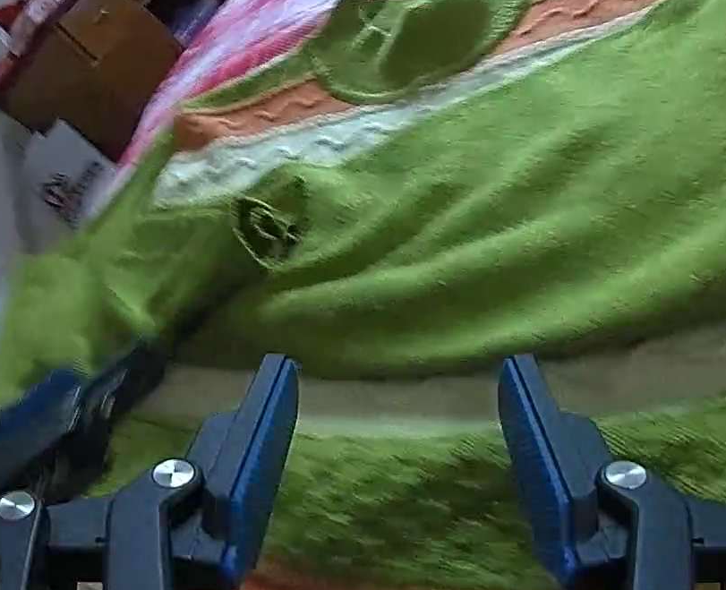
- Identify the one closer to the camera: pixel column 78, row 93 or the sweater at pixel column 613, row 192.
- The sweater at pixel column 613, row 192.
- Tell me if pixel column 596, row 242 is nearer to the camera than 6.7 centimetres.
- No.
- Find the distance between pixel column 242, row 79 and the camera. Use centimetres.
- Approx. 34.3 centimetres.
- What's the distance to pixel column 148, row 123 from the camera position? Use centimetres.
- Approx. 51.4 centimetres.
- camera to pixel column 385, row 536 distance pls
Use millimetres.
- Approx. 135 millimetres.
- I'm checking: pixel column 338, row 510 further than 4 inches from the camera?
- Yes.
